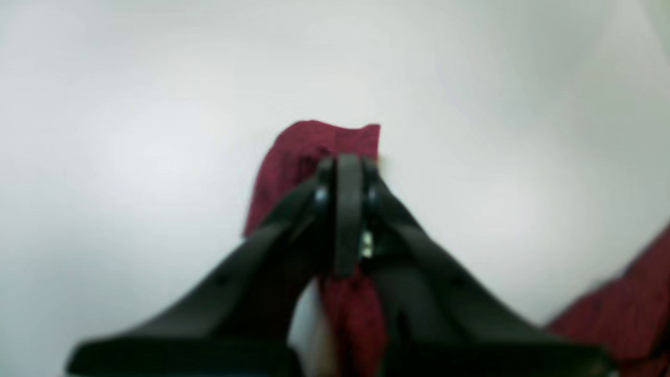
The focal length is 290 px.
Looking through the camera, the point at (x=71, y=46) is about 117 millimeters away.
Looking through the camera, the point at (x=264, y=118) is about 133 millimeters away.
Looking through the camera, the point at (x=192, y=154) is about 124 millimeters away.
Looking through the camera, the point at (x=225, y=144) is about 128 millimeters away.
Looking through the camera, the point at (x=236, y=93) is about 132 millimeters away.
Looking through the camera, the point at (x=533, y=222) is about 165 millimeters away.
